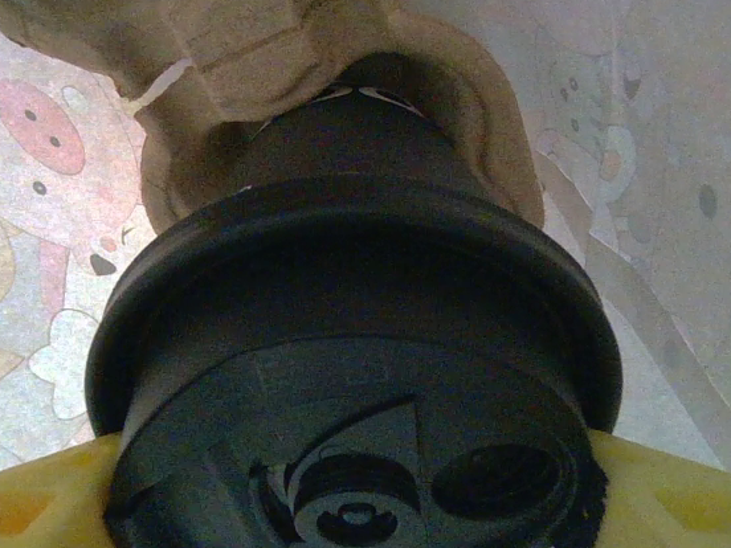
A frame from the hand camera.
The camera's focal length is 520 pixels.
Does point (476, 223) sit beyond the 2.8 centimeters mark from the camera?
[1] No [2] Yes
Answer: [2]
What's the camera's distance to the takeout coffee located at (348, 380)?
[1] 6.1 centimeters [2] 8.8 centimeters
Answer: [1]
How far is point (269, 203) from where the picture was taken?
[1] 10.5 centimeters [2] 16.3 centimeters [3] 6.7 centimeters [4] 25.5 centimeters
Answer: [3]
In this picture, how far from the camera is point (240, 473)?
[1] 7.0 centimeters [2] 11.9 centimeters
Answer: [1]
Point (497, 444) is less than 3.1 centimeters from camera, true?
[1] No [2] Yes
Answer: [1]
